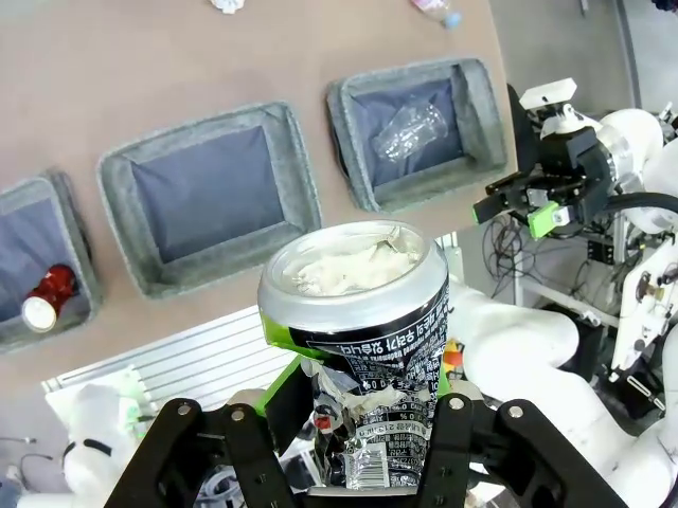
Query: what is distance of pixel (557, 252) to the camera
In cm, please.
Result: About 221.0 cm.
Query: farther from camera: pixel (585, 41) or pixel (601, 195)?
Result: The farther one is pixel (585, 41).
Query: What's the as-the-crow-flies distance from pixel (557, 252) to pixel (601, 195)? In cm, please.
Result: About 215.1 cm.
Query: how much further back is pixel (492, 110) compared to pixel (293, 135)
In cm, please.
Result: 10.1 cm behind.
Query: Work out how far pixel (293, 135) is from pixel (351, 26). In cm, please.
Result: My estimate is 23.6 cm.
Query: depth of pixel (404, 17)
In cm, please.
Result: About 59.2 cm from the camera.
Query: How far into the scene is pixel (351, 26), counting from the camera? In cm, please.
Result: It's about 56.4 cm away.
Query: In the actual world, pixel (404, 17) is how far from pixel (585, 41)? In cm, please.
Result: That's roughly 233.3 cm.
